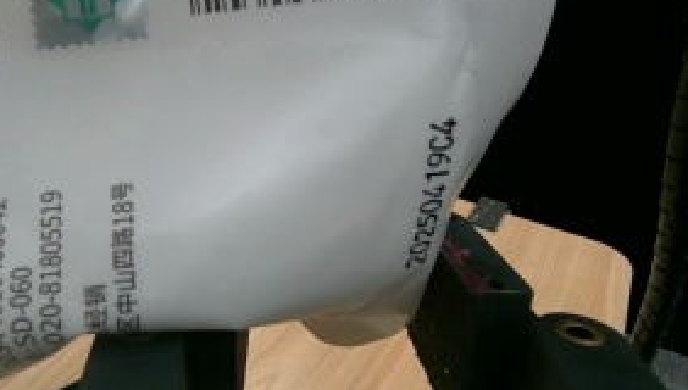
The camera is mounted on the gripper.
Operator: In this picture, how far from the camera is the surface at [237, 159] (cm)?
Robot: ~5.8 centimetres
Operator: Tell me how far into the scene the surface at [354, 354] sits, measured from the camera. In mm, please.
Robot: ~261 millimetres
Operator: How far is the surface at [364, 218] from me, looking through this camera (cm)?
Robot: ~6.4 centimetres
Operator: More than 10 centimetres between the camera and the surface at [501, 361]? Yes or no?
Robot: No
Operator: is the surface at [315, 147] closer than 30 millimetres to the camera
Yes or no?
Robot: No
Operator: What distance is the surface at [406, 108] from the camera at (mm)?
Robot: ~63 millimetres
